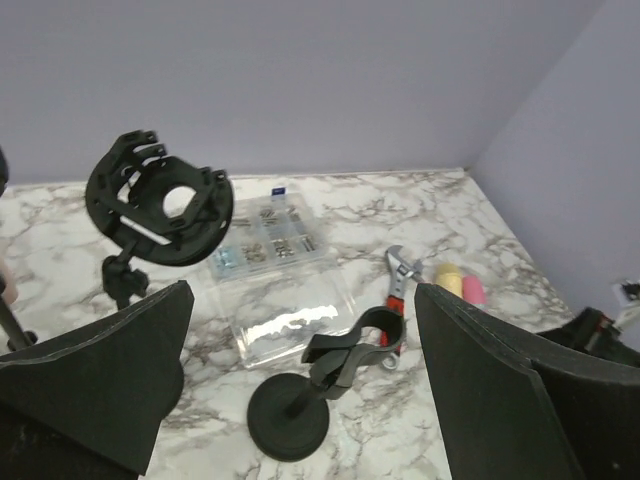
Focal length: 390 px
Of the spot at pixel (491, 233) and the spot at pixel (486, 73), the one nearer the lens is the spot at pixel (486, 73).
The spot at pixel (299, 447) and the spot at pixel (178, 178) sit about 0.360 m from each other.
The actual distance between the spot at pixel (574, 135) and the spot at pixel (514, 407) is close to 0.931 m.
